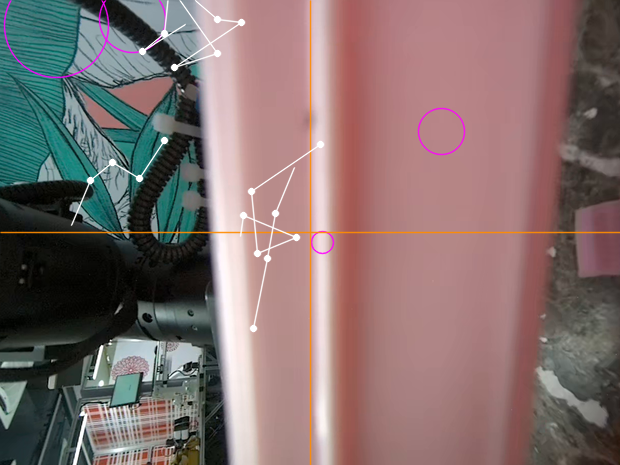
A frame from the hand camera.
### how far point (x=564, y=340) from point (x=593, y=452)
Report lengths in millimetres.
39mm

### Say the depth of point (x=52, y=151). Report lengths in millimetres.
564mm

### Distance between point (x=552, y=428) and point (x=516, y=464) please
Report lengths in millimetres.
101mm

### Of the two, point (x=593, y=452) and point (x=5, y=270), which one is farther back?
Point (x=5, y=270)

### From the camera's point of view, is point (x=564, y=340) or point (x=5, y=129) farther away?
Point (x=5, y=129)

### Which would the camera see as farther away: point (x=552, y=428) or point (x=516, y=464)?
Point (x=552, y=428)

